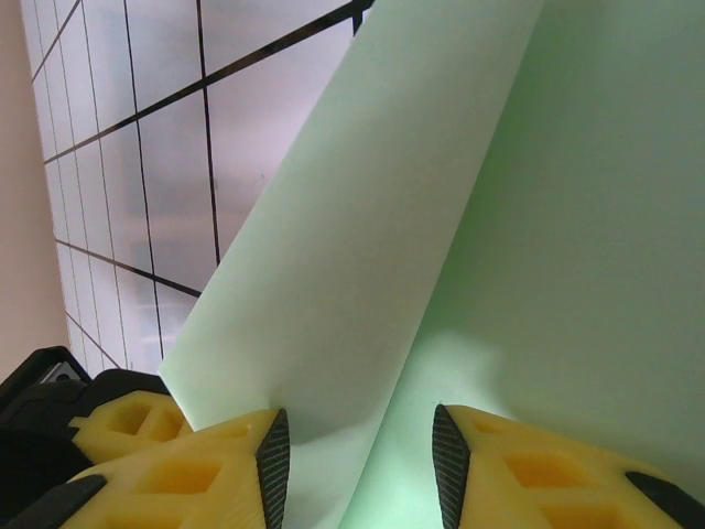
how do i move the hand so it points straight at the paper at (x=302, y=325), left/right and up/down
(in millimeters) No need to be exact.
=> Left: 14 millimetres, up: 16 millimetres.
Please estimate how far the paper at (x=302, y=325) lies ahead of the gripper tips along its pointing axis. (in millimeters) No need to be exact.
=> 16 millimetres.
